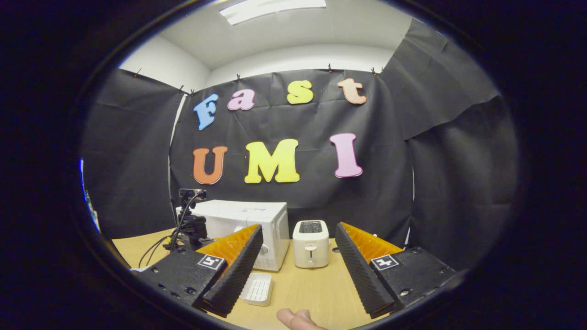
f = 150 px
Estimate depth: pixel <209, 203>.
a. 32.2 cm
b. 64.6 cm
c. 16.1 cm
b. 64.6 cm
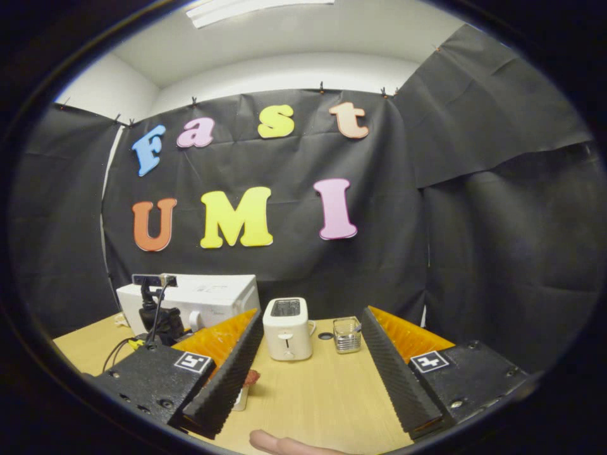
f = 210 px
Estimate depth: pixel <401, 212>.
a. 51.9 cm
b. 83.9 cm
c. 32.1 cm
b. 83.9 cm
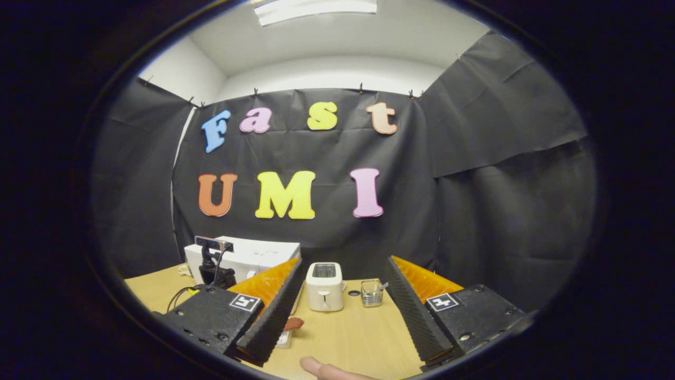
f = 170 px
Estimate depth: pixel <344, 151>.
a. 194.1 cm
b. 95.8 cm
b. 95.8 cm
